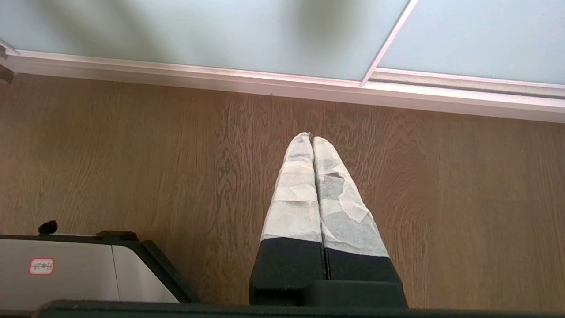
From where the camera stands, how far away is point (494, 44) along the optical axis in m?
0.487

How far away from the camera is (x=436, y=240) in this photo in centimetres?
67.3

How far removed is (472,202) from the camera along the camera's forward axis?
693 millimetres

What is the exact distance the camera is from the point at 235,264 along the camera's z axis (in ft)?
2.106

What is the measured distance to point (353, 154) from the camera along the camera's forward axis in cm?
69.9

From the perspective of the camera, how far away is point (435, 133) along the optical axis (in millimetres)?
716

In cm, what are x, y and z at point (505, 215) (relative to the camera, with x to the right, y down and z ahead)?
(54.2, 13.5, 69.3)

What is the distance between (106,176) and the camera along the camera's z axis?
0.671 meters

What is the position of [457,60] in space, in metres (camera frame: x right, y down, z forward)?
(0.330, -0.190, 0.540)

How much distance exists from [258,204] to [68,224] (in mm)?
439

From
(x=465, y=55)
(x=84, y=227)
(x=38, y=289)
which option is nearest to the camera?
(x=38, y=289)

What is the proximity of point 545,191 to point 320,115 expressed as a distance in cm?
59.7

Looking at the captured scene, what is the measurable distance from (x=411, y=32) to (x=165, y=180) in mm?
596

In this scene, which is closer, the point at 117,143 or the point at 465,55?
the point at 465,55

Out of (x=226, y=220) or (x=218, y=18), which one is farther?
(x=226, y=220)

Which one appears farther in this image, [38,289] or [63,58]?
[63,58]

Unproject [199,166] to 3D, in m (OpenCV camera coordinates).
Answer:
(-0.206, 0.016, 0.682)

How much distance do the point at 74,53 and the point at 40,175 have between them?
29.8cm

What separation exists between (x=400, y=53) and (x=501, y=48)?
16.8 cm

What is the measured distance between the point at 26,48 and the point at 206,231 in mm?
586

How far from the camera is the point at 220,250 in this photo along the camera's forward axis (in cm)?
64.7

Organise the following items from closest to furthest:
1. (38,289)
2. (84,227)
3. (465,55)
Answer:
1. (38,289)
2. (465,55)
3. (84,227)

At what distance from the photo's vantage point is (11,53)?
0.652 m
